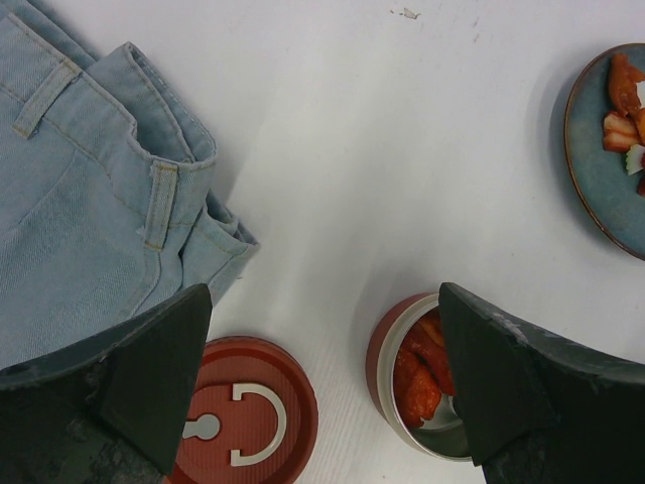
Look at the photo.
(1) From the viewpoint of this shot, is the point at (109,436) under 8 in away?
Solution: yep
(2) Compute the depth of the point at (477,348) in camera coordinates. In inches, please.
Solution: 4.3 in
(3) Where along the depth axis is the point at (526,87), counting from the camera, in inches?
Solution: 14.4 in
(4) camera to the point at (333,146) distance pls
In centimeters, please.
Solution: 31.9 cm
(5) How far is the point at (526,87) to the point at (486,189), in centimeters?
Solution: 11.2 cm
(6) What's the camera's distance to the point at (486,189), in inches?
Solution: 13.6 in
